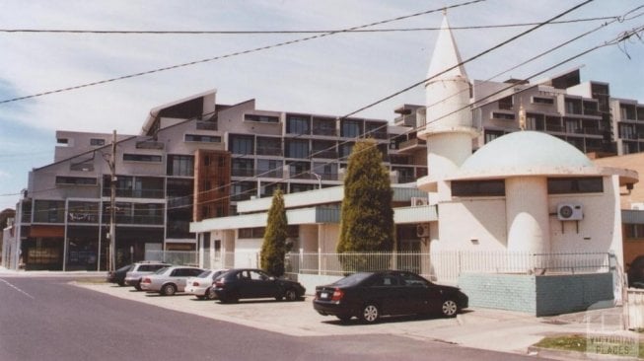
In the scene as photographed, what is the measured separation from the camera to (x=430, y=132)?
96.5 feet

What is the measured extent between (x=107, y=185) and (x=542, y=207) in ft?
193

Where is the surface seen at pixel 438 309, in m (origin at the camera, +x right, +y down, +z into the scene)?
(3.62, 4.00, 18.70)

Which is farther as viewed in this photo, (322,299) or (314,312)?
(314,312)

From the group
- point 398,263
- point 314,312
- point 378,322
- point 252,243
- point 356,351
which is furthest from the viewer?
point 252,243

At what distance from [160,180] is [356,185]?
50010 mm

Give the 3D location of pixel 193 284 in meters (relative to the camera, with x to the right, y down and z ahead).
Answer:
(-5.78, 4.69, 27.11)

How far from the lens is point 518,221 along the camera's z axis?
22.6 meters

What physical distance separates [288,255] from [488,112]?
54206 millimetres

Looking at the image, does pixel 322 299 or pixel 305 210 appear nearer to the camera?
pixel 322 299

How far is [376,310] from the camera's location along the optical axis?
1786 cm

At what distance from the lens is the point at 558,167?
2189 centimetres

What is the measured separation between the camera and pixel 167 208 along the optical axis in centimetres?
7069

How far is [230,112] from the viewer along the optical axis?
249 feet

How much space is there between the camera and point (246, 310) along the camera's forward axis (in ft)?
73.6

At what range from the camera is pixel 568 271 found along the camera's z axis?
21.8 meters

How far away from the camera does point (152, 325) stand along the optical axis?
16.6m

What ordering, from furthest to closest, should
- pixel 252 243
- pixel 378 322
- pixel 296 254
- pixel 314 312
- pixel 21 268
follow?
pixel 21 268, pixel 252 243, pixel 296 254, pixel 314 312, pixel 378 322

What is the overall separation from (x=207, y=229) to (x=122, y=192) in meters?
26.3

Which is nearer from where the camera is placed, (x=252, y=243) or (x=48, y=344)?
(x=48, y=344)

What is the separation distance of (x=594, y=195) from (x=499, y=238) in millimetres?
3814

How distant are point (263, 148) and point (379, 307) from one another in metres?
59.3

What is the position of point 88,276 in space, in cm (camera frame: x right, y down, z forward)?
(-2102, 865, 5409)
